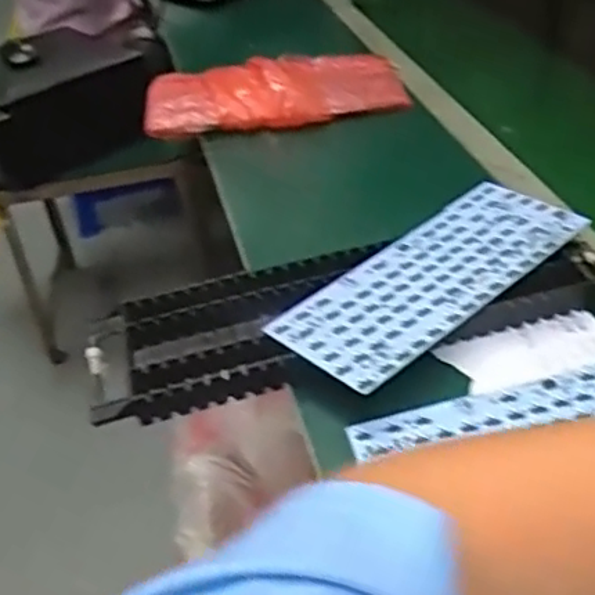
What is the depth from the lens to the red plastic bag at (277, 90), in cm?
107.9
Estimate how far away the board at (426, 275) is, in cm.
71.1
